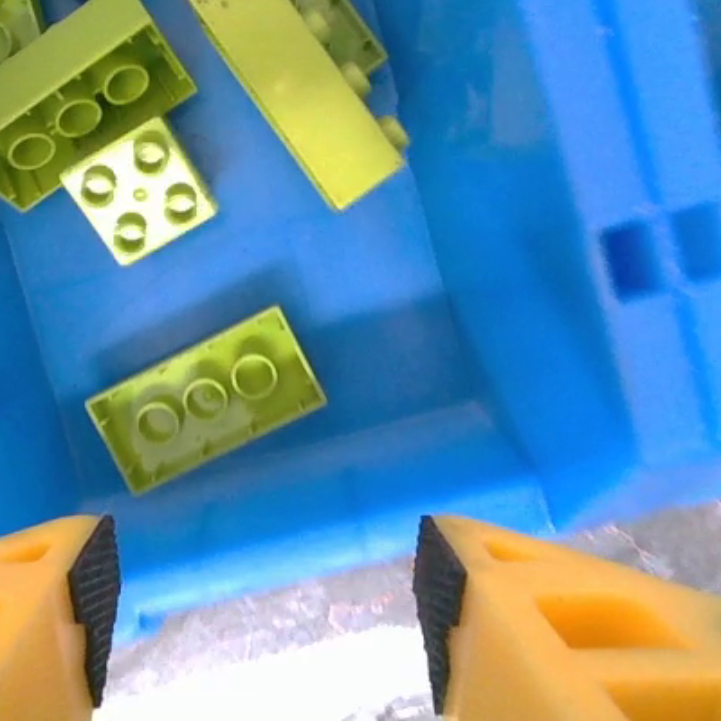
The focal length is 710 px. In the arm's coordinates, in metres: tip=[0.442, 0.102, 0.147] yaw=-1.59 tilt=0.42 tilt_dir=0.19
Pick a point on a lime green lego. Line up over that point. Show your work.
Lime green lego: pixel (244, 383)
Going straight down, the gripper lands at: (300, 387)
Gap right in the picture: about -0.016 m
Gap up in the picture: about 0.001 m
Picture right, in the arm's axes = (cos(yaw), sin(yaw)) = (cos(-1.59), sin(-1.59)) = (-0.019, -1.000)
Picture up, in the arm's axes = (-sin(yaw), cos(yaw)) = (1.000, -0.019)
Move = gap right * picture right + gap up * picture up = -0.016 * (-0.019, -1.000) + 0.001 * (1.000, -0.019) = (0.001, 0.016) m
Goal = tip + move = (0.442, 0.102) + (0.001, 0.016) = (0.443, 0.118) m
Distance to move = sqrt(0.001^2 + 0.016^2) = 0.016 m
Lined up before the move (within 0.02 m)? 0.016 < 0.02, so yes
